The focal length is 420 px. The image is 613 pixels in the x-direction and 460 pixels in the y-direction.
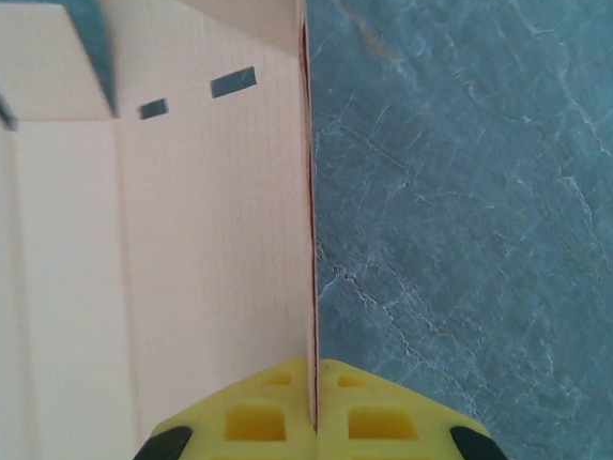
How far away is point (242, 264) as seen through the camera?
0.17 meters

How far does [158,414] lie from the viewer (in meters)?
0.17

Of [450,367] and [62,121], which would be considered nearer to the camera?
[62,121]

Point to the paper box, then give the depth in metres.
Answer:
[197, 236], 0.171 metres

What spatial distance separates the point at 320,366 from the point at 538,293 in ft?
0.74

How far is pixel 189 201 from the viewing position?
171mm

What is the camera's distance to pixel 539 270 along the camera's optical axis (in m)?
0.26

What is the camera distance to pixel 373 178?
217mm

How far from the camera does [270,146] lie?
17.4 cm

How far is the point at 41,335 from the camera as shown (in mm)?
166

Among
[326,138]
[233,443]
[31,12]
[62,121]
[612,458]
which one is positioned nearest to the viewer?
[233,443]

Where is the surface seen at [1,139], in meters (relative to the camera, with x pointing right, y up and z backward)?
(-0.116, 0.034, -0.161)

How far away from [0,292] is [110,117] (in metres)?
0.08

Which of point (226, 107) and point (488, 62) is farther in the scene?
point (488, 62)

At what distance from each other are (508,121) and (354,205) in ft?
0.37

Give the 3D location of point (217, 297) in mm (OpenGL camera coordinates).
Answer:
(-36, -27, -170)

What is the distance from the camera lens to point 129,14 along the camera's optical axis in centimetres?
17.0
